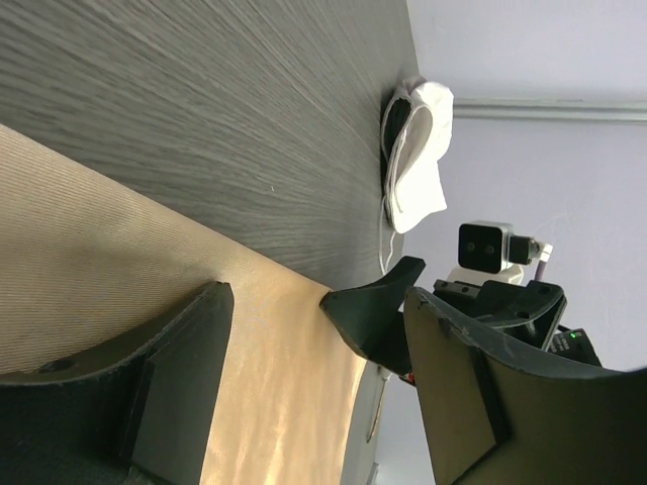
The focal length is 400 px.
Along the viewing direction, how far away is the napkin at pixel 102,232? Answer: 10.0 centimetres
Give me the range from the camera to the surface at 108,92. Answer: 9.6 centimetres
Compared with the surface at 364,409, is the surface at 355,20 farther from the camera? Reply YES or NO. Answer: NO
Find the real distance, not the image one, between the surface at 108,92 and the napkin at pixel 102,232. Answer: 3.5 centimetres
Who is nearer to the camera, the surface at 217,226 or the surface at 440,356? Answer: The surface at 440,356
Would you say the surface at 445,312 or the surface at 281,380 is farther from the camera? Answer: The surface at 281,380
